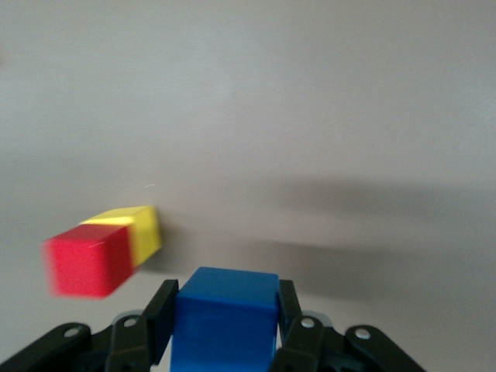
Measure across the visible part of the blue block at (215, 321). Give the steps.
Actual size ≈ 4.6 cm
Edges: (174, 318), (276, 326)
Size in the image = sqrt((276 - 174)^2 + (326 - 318)^2) = 102 px
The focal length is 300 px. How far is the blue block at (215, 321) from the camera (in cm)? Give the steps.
Depth = focal length * actual size / size in the image = 300 * 4.6 / 102 = 13.5 cm
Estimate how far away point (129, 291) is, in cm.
35.3
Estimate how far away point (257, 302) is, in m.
0.133
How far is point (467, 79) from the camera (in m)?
0.269
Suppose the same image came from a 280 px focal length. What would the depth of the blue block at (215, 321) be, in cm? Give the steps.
Depth = focal length * actual size / size in the image = 280 * 4.6 / 102 = 12.6 cm
